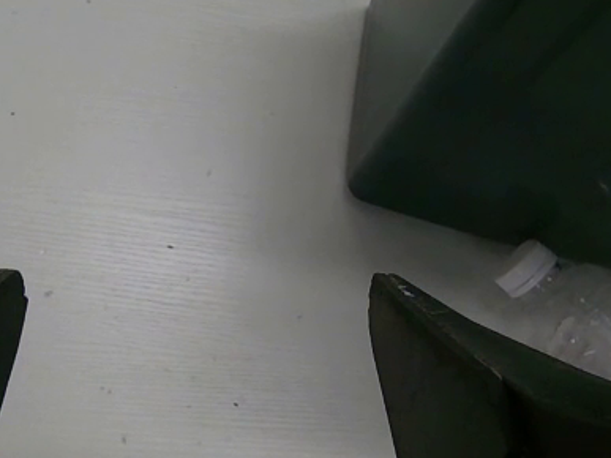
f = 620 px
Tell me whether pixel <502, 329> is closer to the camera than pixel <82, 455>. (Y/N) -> N
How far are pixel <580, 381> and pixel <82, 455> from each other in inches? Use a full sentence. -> distance from pixel <580, 381> to pixel <82, 455> is roughly 13 inches
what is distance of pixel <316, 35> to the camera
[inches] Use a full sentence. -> The camera sees pixel <316, 35> at a depth of 21 inches.
